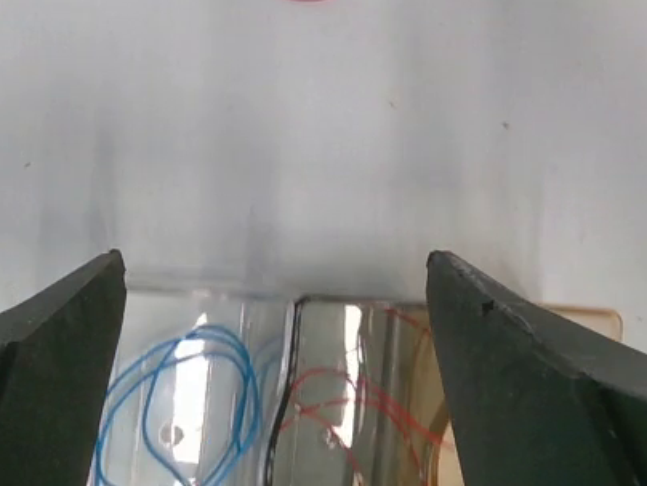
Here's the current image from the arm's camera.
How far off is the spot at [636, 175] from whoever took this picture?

It's 383 mm away.

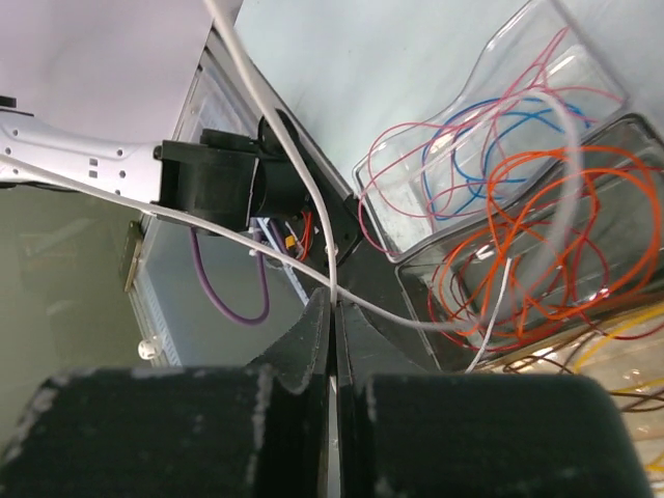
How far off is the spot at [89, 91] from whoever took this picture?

It's 571 mm away.

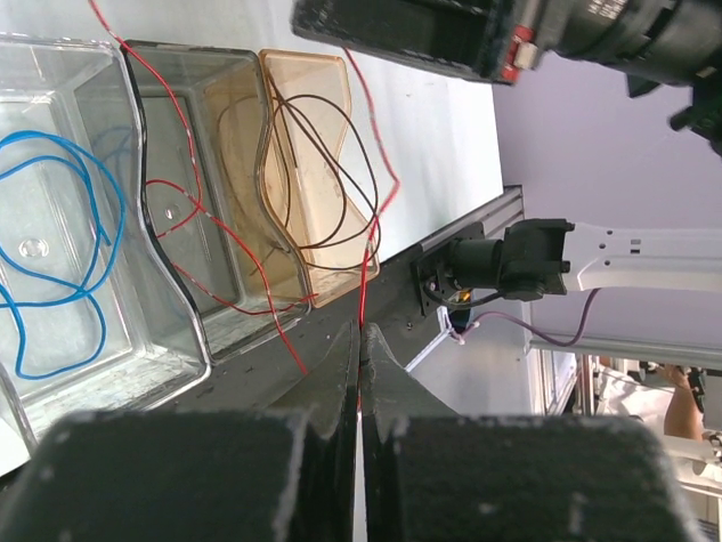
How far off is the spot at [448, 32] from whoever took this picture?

It's 183 mm away.

